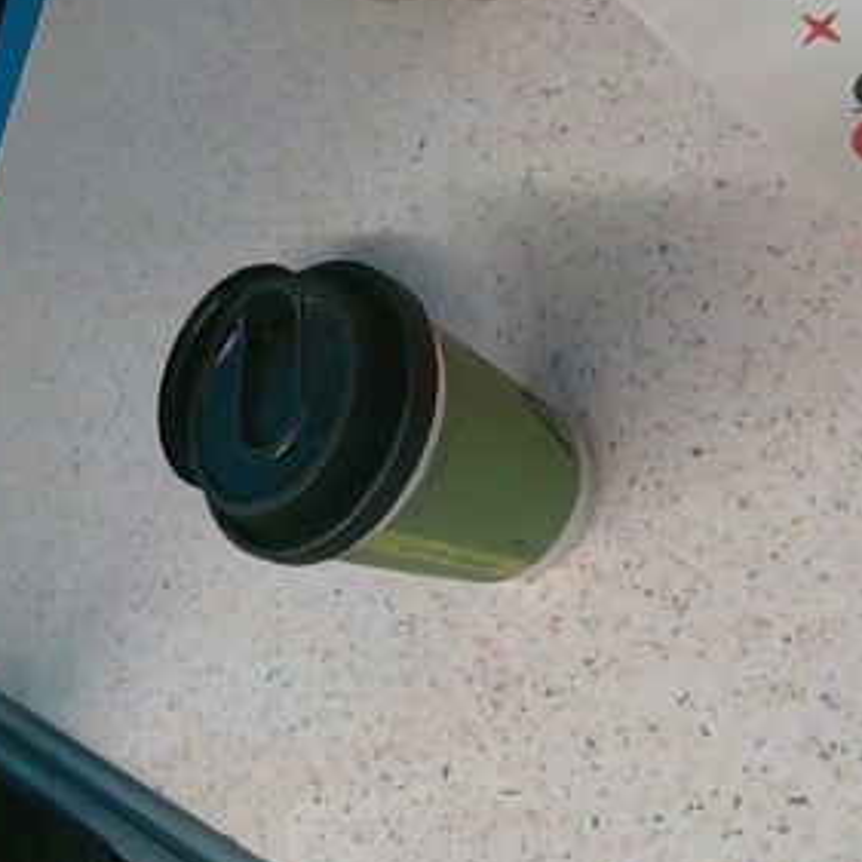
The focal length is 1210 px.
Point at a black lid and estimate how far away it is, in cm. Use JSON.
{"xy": [296, 400], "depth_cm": 33.0}
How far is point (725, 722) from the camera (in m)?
0.351
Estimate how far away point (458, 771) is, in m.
0.416
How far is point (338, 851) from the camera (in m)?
0.447
